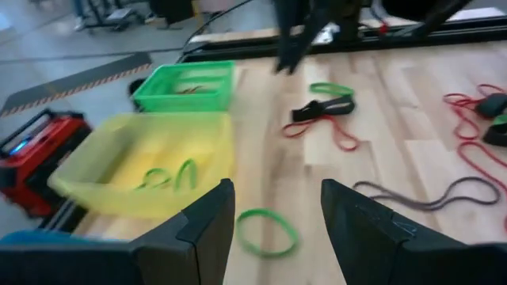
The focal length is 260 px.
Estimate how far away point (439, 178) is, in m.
0.289
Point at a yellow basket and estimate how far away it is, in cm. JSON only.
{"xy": [139, 142], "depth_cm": 38.5}
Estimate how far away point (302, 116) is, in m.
0.391
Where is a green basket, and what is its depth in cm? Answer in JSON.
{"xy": [185, 87], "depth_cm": 50.0}
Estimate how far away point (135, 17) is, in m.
3.950
